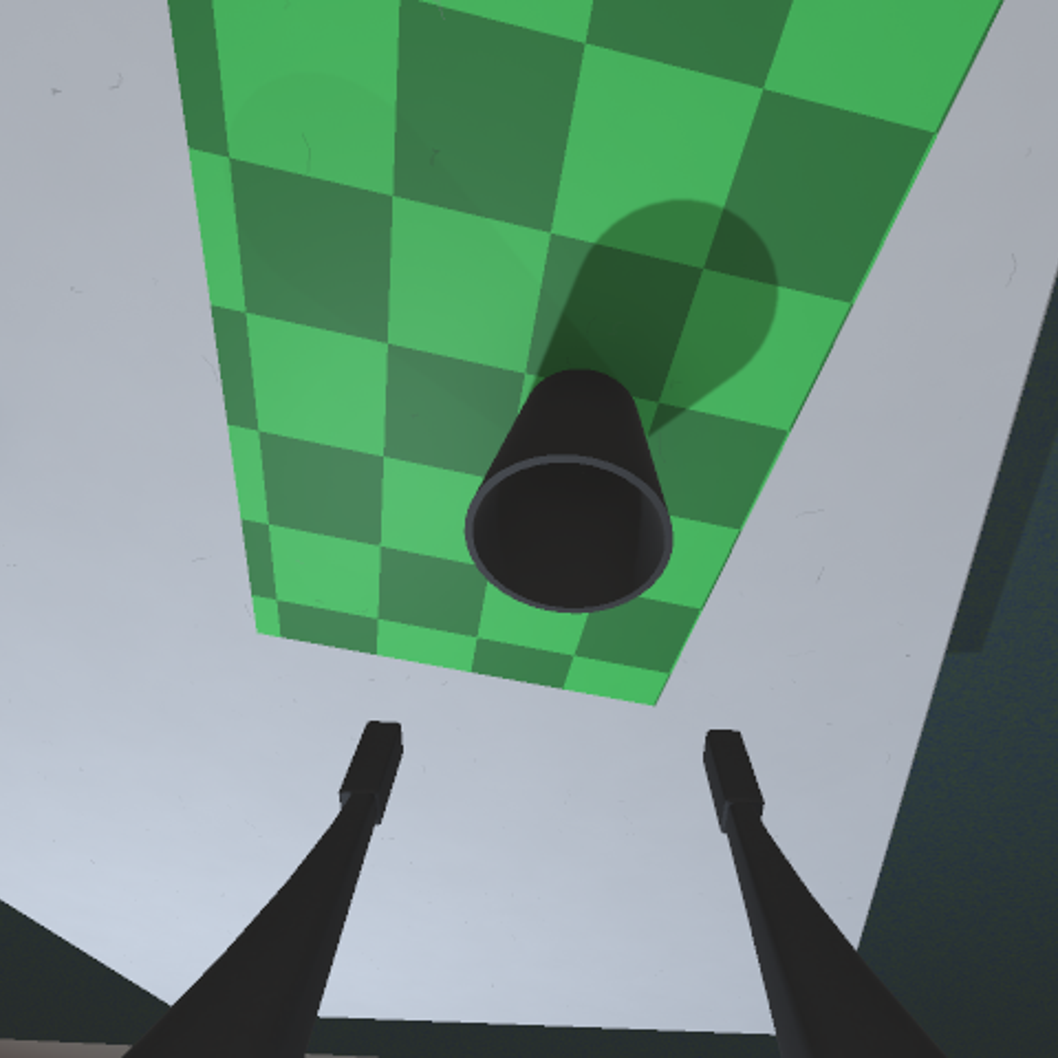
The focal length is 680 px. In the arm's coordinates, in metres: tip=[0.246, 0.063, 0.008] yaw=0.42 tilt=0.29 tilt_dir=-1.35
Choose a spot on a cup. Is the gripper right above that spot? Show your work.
Cup: at (571, 508)
Going straight down, the gripper lands at: (580, 461)
Offset right in the image ≈ -0.004 m
Offset up in the image ≈ -0.062 m
Image right, in the arm's axes = (cos(yaw), sin(yaw)) = (cos(0.42), sin(0.42)) = (0.913, 0.408)
Image up, in the arm's axes = (-sin(yaw), cos(yaw)) = (-0.408, 0.913)
Move = offset right * image right + offset up * image up = -0.004 * (0.913, 0.408) + (-0.062) * (-0.408, 0.913) = (0.022, -0.058) m
Target = tip + move = (0.246, 0.063) + (0.022, -0.058) = (0.268, 0.005) m
Length of the move = sqrt(0.022^2 + (-0.058)^2) = 0.062 m
Lined up (within 0.02 m)? 0.062 >= 0.02, so no
